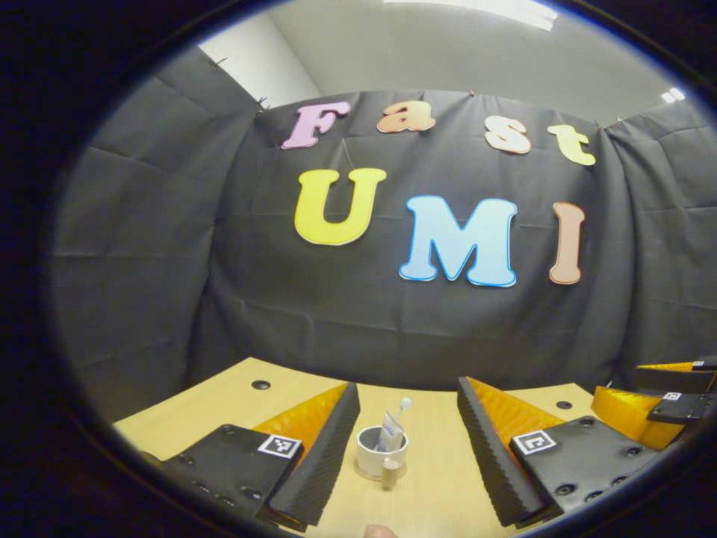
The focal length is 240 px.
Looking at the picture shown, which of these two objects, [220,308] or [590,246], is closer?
[590,246]

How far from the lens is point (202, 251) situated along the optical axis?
102.3cm

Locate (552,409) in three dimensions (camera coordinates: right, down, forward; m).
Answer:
(0.597, 0.530, 0.449)

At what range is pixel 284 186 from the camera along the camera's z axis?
100.4 centimetres

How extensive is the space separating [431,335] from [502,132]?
42.45 inches

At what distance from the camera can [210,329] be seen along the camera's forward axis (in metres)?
0.997

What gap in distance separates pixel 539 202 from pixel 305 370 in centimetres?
122.2

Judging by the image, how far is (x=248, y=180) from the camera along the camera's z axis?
106.8 cm

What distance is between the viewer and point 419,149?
2.908 ft

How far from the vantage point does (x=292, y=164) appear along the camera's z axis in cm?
102.3

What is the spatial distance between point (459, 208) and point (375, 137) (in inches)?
21.25

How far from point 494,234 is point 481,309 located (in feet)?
1.055

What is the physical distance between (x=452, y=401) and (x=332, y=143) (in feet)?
4.263

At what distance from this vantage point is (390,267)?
0.842 metres

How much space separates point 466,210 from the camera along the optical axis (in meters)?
0.806

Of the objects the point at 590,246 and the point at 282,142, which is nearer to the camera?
the point at 590,246

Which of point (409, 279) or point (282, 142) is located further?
point (282, 142)

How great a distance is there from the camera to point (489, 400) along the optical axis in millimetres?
103

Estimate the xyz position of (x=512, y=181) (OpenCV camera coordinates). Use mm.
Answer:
(602, -422, 764)

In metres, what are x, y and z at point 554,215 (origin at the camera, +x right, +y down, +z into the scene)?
(0.771, -0.263, 0.703)

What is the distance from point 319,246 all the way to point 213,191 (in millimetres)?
769
